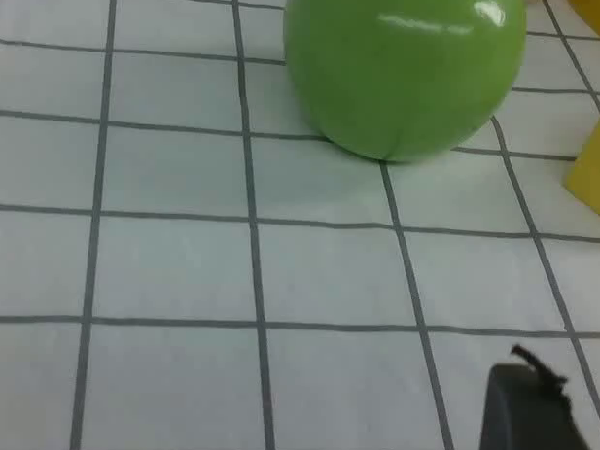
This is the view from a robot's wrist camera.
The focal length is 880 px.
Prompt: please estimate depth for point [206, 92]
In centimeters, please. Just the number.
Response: 30.8

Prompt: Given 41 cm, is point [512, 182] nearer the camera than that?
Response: yes

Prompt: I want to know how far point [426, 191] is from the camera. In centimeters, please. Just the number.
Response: 29.6

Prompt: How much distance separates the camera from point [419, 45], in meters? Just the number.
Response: 0.258

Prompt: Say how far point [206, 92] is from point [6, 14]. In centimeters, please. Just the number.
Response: 7.9

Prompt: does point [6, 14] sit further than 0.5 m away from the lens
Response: no

